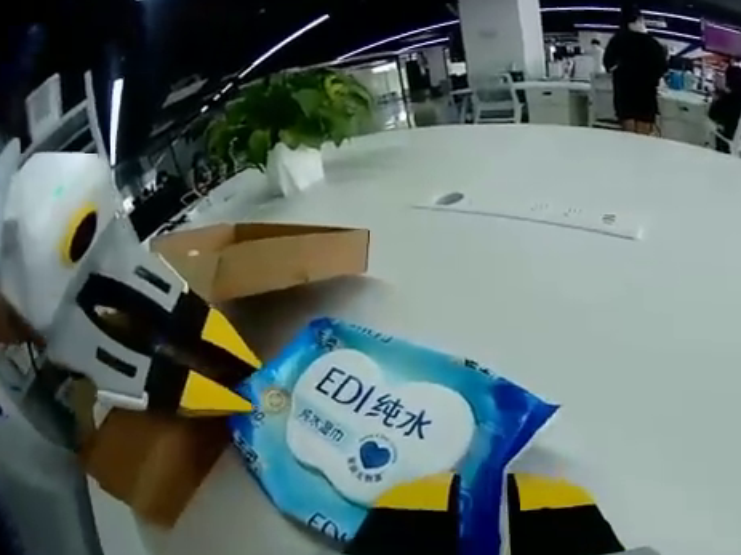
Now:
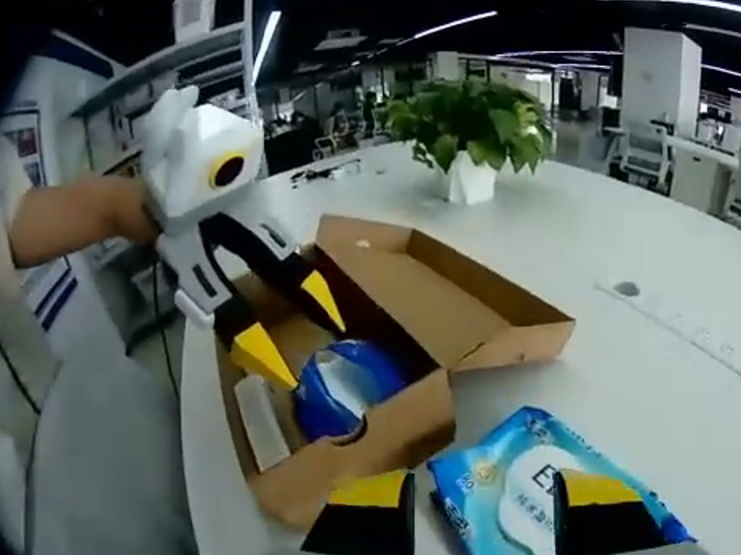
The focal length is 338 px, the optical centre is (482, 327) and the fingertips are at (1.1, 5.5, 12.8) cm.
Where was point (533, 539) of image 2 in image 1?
[322, 457]
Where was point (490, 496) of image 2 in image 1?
[280, 422]
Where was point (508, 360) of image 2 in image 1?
[287, 282]
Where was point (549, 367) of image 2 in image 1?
[362, 287]
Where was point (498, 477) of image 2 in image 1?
[288, 400]
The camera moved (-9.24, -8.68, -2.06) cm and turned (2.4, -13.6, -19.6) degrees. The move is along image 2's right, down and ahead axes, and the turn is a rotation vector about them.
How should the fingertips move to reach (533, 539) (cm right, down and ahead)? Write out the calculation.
Match in image 1: (322, 457)
Lens distortion: too large to triangulate
Estimated depth ≈ 17.8 cm
Right of the camera ≈ 3.2 cm
Down from the camera ≈ 13.2 cm
Offset = (right, down, depth) - fingertips = (3.2, 13.2, 17.8) - (1.1, 5.5, 12.8) = (2.1, 7.7, 5.0) cm
Between the fingers? no
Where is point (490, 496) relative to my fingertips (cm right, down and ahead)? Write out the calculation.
Match in image 1: (280, 422)
Lens distortion: too large to triangulate
Estimated depth ≈ 20.2 cm
Right of the camera ≈ 0.5 cm
Down from the camera ≈ 11.2 cm
Offset = (right, down, depth) - fingertips = (0.5, 11.2, 20.2) - (1.1, 5.5, 12.8) = (-0.6, 5.7, 7.4) cm
Between the fingers? no
